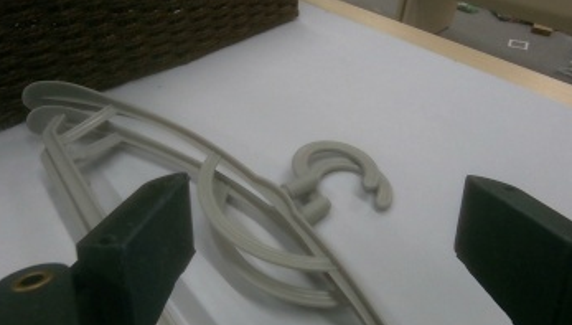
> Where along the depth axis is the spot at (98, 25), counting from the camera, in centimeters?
~31.9 centimeters
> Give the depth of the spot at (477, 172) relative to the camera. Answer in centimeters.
~28.0 centimeters
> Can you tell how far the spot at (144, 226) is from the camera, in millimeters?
~71 millimeters
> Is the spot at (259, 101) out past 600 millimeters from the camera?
no
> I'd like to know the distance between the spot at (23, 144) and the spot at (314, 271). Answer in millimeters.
~262 millimeters
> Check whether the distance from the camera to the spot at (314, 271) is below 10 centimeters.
no
